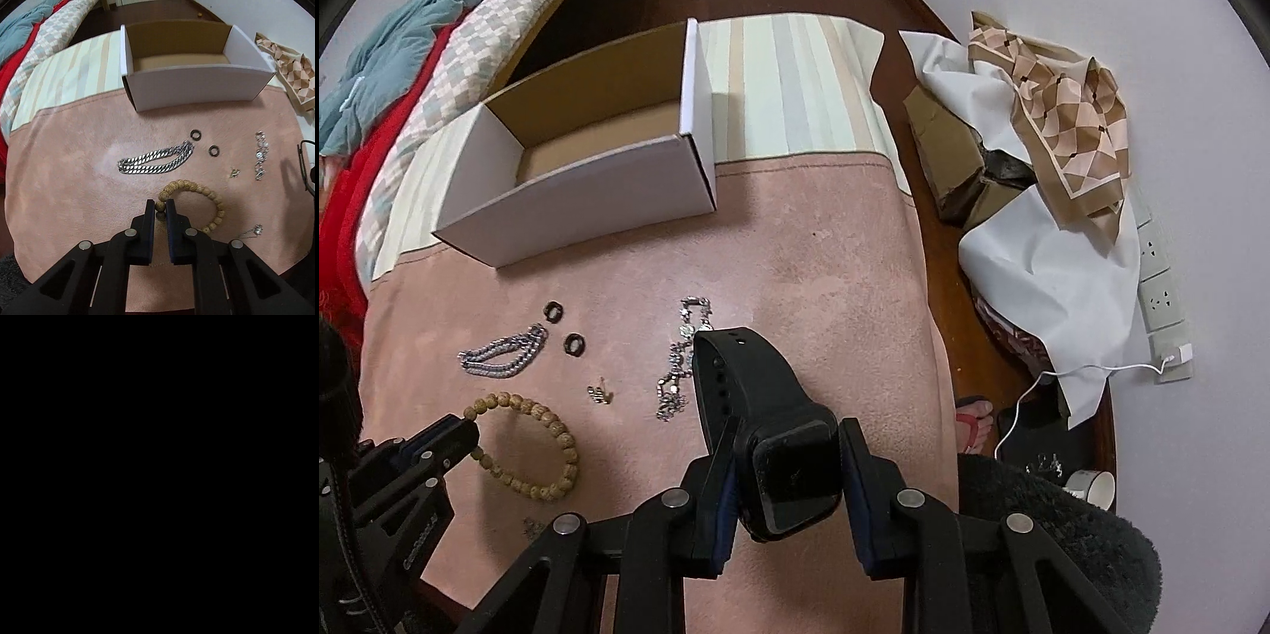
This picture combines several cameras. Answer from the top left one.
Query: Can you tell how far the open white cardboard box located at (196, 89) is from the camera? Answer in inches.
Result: 6.0
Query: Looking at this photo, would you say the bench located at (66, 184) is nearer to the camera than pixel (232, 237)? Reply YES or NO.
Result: NO.
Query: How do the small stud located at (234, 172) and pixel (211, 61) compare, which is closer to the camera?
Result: small stud located at (234, 172)
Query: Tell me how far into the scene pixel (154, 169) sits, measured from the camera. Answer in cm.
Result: 16.7
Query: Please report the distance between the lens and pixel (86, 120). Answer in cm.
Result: 18.9
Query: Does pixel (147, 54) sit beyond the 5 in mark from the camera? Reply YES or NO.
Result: YES.
